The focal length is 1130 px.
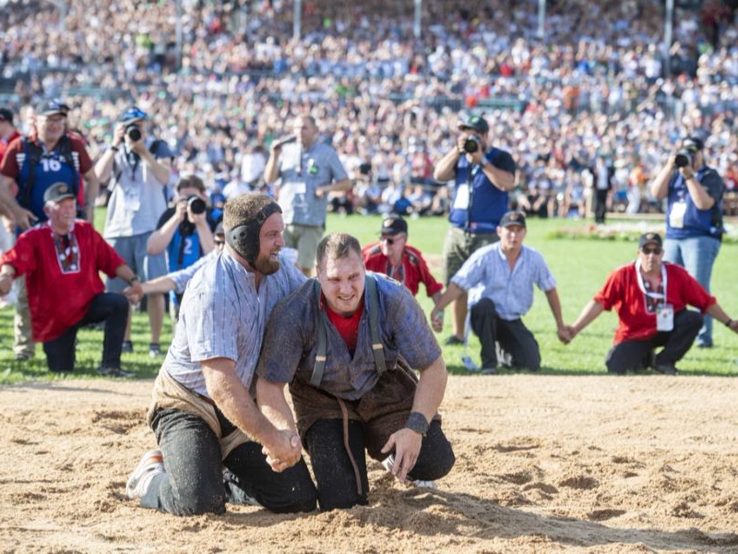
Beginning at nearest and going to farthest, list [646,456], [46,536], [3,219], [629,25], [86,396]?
[46,536] < [646,456] < [86,396] < [3,219] < [629,25]

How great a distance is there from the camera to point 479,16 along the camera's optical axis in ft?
147

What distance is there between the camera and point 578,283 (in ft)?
59.5

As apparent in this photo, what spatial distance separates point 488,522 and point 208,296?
6.05 ft

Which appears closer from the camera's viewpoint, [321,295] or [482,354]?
[321,295]

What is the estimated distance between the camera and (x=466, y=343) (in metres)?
11.4

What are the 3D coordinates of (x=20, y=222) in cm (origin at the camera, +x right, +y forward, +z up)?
(-352, 1145, 55)

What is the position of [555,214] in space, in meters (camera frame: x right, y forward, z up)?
(5.58, 33.85, 1.86)

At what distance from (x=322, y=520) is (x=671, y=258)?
783 cm

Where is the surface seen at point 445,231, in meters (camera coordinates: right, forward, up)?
(1.86, 27.71, 1.12)

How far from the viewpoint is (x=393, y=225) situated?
35.8 ft

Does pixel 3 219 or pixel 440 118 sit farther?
pixel 440 118

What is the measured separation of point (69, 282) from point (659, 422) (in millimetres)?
5189

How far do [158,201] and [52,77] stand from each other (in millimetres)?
30592

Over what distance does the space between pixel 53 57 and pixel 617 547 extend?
4012cm

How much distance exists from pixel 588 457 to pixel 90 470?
314cm

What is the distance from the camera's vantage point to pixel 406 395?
629 cm

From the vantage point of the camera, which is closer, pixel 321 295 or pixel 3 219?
pixel 321 295

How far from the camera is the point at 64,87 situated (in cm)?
4036

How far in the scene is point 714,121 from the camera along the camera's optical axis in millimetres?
35268

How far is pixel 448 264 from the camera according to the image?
12580 mm

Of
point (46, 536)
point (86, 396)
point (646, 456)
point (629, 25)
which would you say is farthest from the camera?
point (629, 25)

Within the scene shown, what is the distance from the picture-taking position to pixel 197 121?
123 feet
